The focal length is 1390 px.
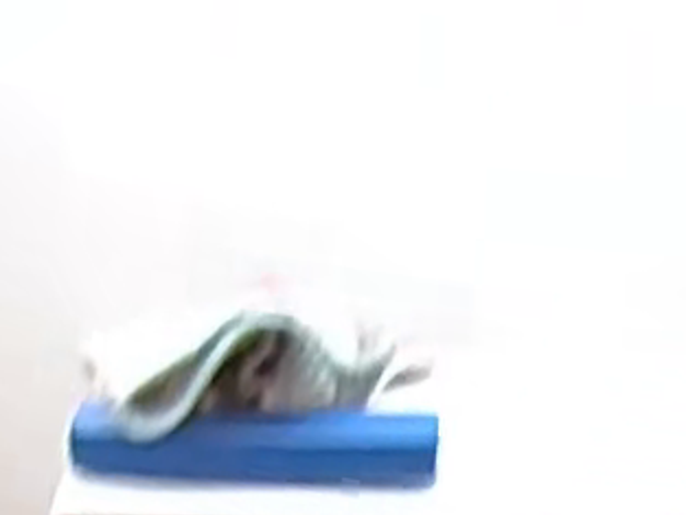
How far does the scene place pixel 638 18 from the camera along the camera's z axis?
30.93 inches

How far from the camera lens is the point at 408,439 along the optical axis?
35.3cm

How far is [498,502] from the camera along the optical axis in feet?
1.153

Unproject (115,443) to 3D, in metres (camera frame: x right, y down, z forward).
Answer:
(-0.055, 0.045, 0.346)

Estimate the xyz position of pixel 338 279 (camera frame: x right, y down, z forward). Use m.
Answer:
(-0.002, 0.012, 0.783)

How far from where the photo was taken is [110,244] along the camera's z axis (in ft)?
2.501

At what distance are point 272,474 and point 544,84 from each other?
498 mm

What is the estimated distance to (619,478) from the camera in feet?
1.178

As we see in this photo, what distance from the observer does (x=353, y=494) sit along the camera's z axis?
1.152 feet

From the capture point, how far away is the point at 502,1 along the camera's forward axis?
810 mm

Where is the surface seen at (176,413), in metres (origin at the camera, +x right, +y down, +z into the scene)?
(-0.040, 0.038, 0.344)

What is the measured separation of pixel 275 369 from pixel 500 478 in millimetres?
64

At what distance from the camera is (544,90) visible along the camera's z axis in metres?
0.808

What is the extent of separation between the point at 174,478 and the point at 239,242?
0.422 metres

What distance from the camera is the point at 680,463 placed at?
1.197ft
